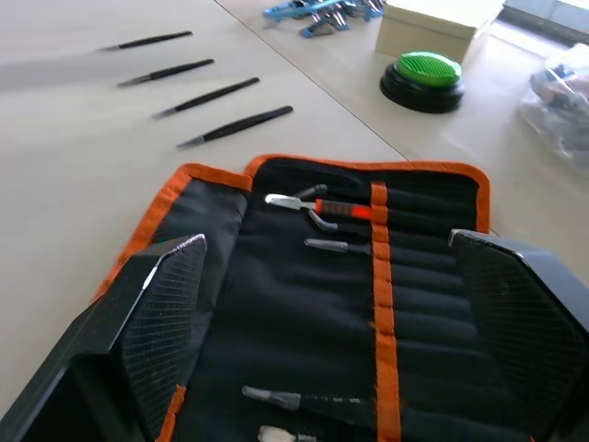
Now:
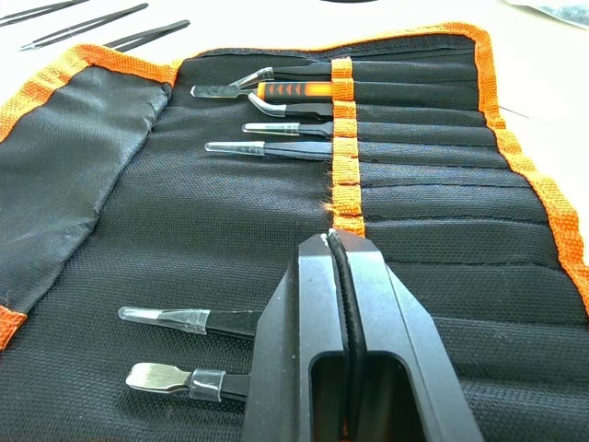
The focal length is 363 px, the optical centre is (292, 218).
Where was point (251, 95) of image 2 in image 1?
[311, 211]
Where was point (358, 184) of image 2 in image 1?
[391, 307]
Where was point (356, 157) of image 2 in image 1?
[390, 281]
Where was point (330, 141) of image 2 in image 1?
[370, 262]
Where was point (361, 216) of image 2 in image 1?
[393, 336]
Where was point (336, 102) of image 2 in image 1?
[374, 227]
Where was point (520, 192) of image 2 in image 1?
hidden
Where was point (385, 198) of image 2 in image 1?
[409, 322]
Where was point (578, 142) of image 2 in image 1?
hidden
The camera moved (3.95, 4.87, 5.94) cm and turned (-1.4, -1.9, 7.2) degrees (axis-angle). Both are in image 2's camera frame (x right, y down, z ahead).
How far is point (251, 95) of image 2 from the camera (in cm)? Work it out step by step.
Match in image 1: (311, 211)
Lens distortion: small
Corrected for the turn = (311, 211) rotated by (1.4, 1.9, -7.2) degrees = (321, 199)
Shift in y = 199 − 95 = 104 px
Pixels from centre = 199 − 218 = -19 px
Depth = (focal length × move down − pixels from centre × move ahead) ÷ shift = (363 × 4.87 − (-19) × 5.94) ÷ 104 = (1767.81 − (-112.86)) ÷ 104 = 1880.67 ÷ 104 = 18.1 cm
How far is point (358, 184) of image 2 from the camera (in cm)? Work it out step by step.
Match in image 1: (391, 307)
Lens distortion: small
Corrected for the turn = (391, 307) rotated by (1.4, 1.9, -7.2) degrees = (413, 285)
Shift in y = 285 − 184 = 101 px
Pixels from centre = 285 − 218 = 67 px
Depth = (focal length × move down − pixels from centre × move ahead) ÷ shift = (363 × 4.87 − 67 × 5.94) ÷ 101 = (1767.81 − 397.98) ÷ 101 = 1369.83 ÷ 101 = 13.6 cm
